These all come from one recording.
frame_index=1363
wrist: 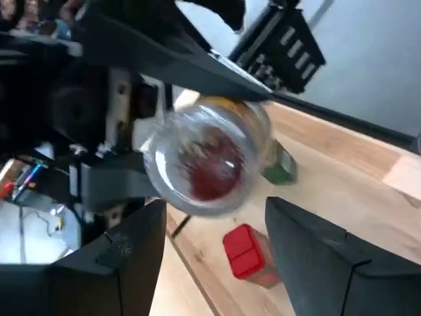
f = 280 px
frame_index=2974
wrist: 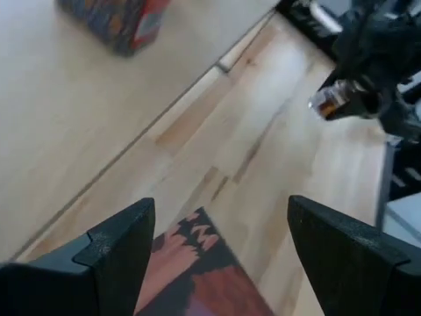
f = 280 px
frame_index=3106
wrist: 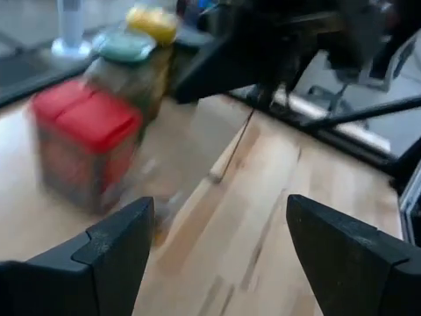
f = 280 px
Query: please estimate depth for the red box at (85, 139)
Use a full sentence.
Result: The estimated depth of the red box at (85, 139) from the camera is 17.2 cm.
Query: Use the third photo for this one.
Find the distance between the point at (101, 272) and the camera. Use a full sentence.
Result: Seen from the camera, the point at (101, 272) lies at a depth of 6.1 cm.
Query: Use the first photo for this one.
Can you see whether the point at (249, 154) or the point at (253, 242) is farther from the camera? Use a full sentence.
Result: Seen from the camera, of the point at (249, 154) and the point at (253, 242) the further one is the point at (253, 242).
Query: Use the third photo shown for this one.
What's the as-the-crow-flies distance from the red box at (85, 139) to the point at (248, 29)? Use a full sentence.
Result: The point at (248, 29) lies at a distance from the red box at (85, 139) of about 12.5 cm.
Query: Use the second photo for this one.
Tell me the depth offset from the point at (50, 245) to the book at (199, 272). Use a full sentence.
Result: Subtracting the depth of the point at (50, 245) from that of the book at (199, 272) gives 5.0 cm.
